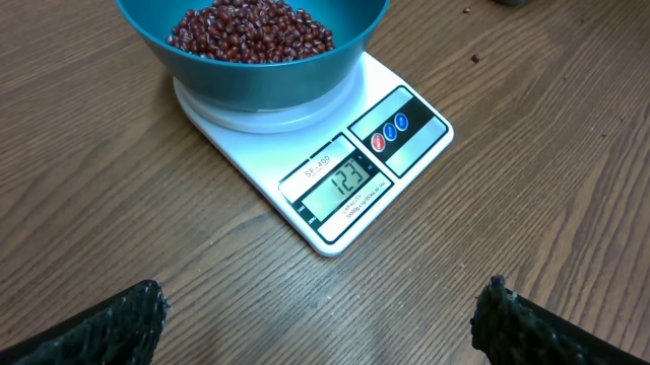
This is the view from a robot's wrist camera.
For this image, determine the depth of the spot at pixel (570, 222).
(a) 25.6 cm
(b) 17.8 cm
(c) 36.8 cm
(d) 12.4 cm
(a) 25.6 cm
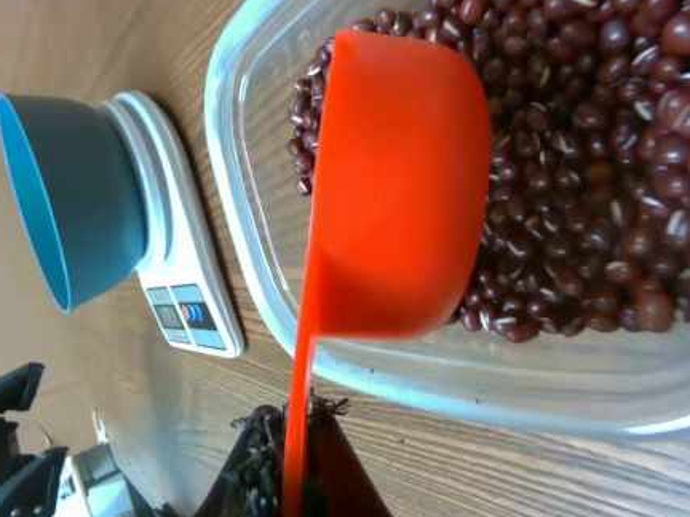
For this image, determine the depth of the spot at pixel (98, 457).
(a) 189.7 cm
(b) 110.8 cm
(b) 110.8 cm
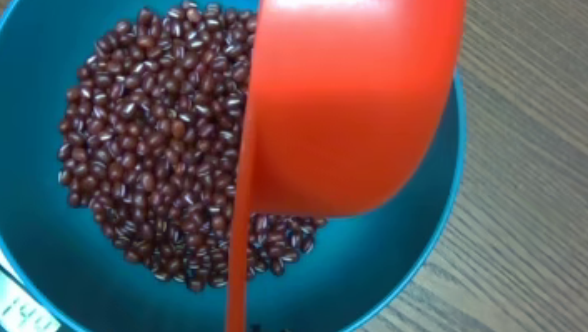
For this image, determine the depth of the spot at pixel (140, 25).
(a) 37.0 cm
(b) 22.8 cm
(b) 22.8 cm
